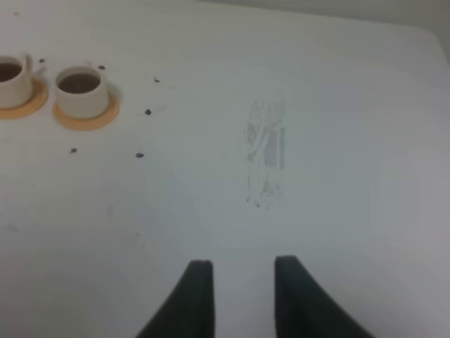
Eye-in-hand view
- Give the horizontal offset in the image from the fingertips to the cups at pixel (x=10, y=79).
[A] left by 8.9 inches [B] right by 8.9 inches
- [A]
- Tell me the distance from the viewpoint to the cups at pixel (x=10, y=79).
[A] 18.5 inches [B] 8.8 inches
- [A]
